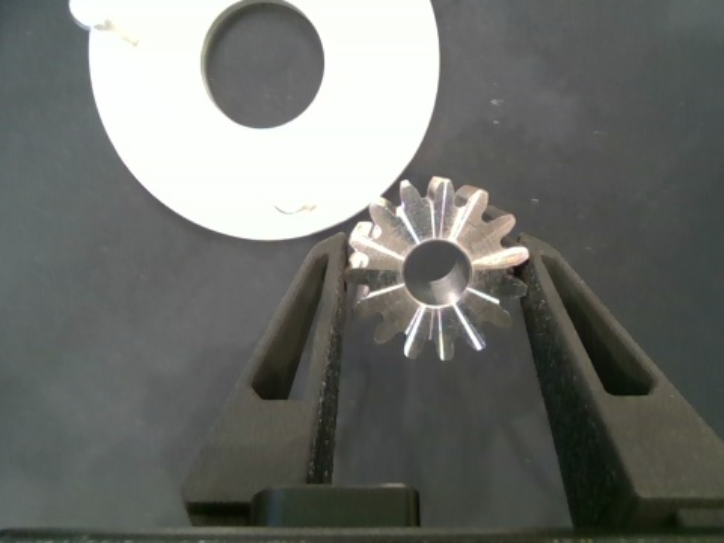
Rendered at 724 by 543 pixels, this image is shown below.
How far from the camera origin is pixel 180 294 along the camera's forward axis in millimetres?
220

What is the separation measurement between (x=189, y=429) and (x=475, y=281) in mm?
172

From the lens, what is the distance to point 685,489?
0.199ft

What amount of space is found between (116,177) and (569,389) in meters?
0.203

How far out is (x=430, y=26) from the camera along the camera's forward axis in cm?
19.2

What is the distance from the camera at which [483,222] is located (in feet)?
0.359

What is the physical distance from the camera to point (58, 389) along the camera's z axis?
23.0 cm

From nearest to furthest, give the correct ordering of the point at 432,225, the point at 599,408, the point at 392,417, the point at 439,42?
the point at 599,408
the point at 432,225
the point at 439,42
the point at 392,417

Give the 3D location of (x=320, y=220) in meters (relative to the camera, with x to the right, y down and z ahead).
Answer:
(-0.017, -0.021, 0.204)

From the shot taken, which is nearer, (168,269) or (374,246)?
(374,246)

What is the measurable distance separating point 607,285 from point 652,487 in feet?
0.515

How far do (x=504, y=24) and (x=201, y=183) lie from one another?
140mm

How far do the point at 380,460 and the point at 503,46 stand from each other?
0.607 ft

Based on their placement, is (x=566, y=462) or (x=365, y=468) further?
(x=365, y=468)

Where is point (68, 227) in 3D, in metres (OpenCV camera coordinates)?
(-0.129, -0.020, 0.220)

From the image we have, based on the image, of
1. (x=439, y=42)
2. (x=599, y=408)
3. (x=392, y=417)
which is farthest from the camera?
(x=392, y=417)

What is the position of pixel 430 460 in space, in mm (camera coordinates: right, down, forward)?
(31, 85, 218)

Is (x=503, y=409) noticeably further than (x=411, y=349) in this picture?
Yes

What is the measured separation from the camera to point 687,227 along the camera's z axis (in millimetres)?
196

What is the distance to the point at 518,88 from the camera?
196 mm

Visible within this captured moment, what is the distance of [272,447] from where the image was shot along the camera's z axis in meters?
0.069

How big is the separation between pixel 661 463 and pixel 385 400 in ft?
0.521

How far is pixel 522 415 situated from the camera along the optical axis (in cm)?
21.2
